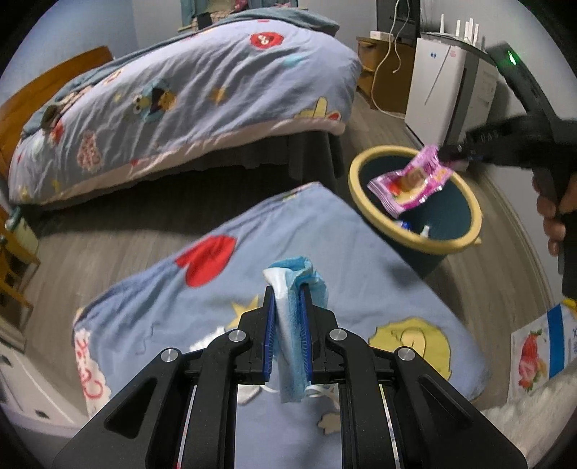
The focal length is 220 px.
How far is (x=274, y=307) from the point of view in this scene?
0.338 ft

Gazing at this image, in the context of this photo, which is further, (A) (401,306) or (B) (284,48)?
(B) (284,48)

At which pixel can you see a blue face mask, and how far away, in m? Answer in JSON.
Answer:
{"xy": [294, 325], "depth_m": 0.101}

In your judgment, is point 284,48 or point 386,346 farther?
point 284,48

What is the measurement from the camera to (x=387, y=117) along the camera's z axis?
1.129 m

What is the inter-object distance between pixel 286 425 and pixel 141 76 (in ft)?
2.551

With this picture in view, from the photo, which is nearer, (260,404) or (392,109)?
(260,404)

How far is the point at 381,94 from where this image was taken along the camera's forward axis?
1.100m

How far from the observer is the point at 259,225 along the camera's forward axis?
0.326 meters

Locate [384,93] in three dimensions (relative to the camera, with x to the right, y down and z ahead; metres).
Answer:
(0.611, -0.918, 1.090)

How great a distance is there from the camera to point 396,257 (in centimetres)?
28.1

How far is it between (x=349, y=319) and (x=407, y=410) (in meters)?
0.208

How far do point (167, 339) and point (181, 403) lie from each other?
0.230m

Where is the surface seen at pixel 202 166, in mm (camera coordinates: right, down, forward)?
(-243, -204, 574)

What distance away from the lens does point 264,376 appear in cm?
6.1

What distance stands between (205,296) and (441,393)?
27.3 centimetres

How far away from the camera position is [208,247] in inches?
11.80

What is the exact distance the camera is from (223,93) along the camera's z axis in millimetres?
396
